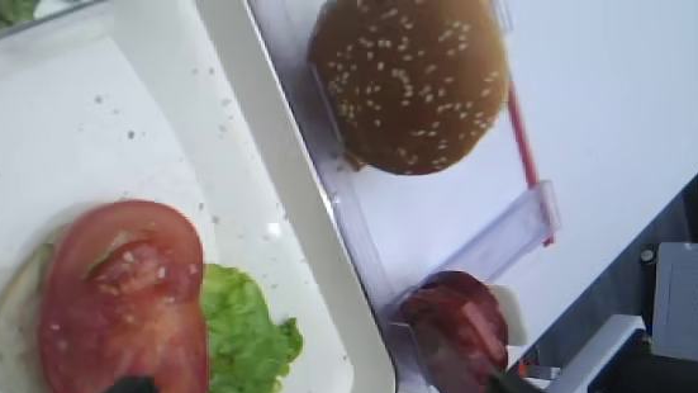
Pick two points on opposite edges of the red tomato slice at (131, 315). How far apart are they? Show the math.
Real span: about 5.9 cm
Opposite edges: (41, 320), (200, 312)
Span in pixels = sqrt((200 - 41)^2 + (320 - 312)^2) = 159 px
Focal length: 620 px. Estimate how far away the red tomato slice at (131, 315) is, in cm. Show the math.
Depth = focal length * real span / span in pixels = 620 * 5.9 / 159 = 23.0 cm
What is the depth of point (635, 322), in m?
0.476
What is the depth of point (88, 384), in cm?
22.2
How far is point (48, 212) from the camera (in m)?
0.238
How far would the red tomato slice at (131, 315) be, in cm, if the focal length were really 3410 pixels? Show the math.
Depth = focal length * real span / span in pixels = 3410 * 5.9 / 159 = 126.5 cm
